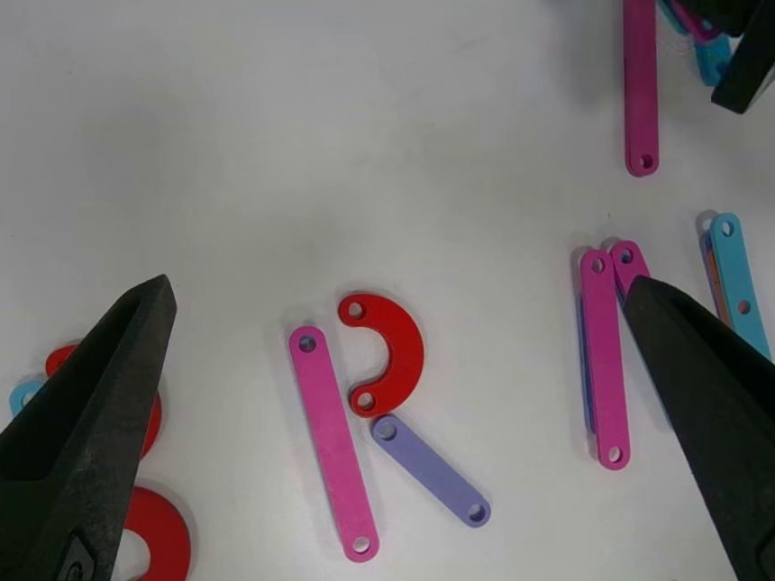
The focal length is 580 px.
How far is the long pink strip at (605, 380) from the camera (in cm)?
34.3
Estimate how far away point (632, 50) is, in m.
0.355
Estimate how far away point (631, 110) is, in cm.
35.3
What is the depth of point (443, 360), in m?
0.335
